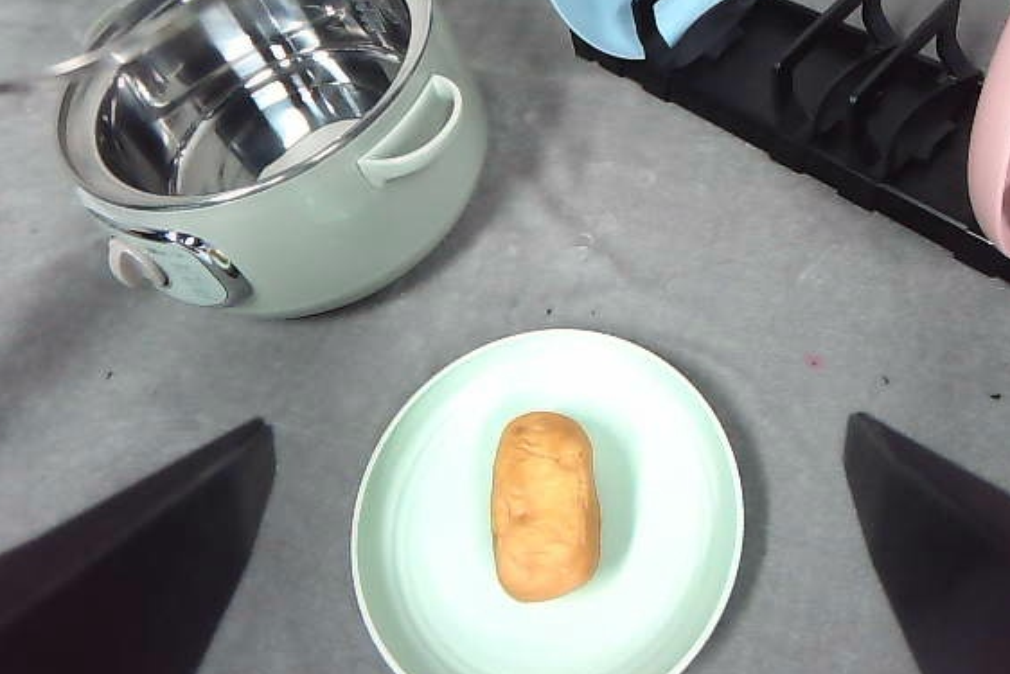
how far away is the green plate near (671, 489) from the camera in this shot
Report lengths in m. 0.417m.
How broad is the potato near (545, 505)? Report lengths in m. 0.051m.
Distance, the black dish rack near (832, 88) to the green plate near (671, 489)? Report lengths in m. 0.278m.
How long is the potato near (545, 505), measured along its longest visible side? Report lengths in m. 0.088m.
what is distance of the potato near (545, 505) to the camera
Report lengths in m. 0.380m.
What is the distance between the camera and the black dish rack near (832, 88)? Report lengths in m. 0.526m.
